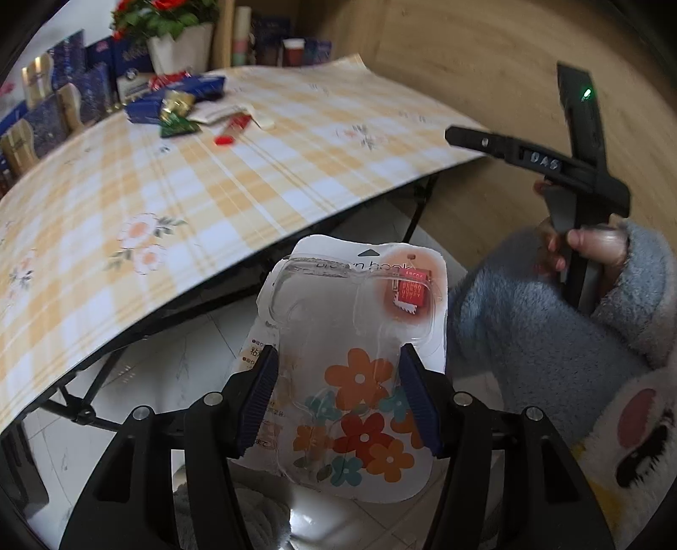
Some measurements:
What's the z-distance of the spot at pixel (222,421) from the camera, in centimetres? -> Around 6.5 centimetres
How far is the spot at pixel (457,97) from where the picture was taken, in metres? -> Around 0.562 metres
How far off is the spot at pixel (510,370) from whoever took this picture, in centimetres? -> Around 23.0 centimetres
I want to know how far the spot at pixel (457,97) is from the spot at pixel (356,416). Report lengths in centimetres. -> Around 82.8 centimetres
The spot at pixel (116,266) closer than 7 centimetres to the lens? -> No
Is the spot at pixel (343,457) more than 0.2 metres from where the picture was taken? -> No
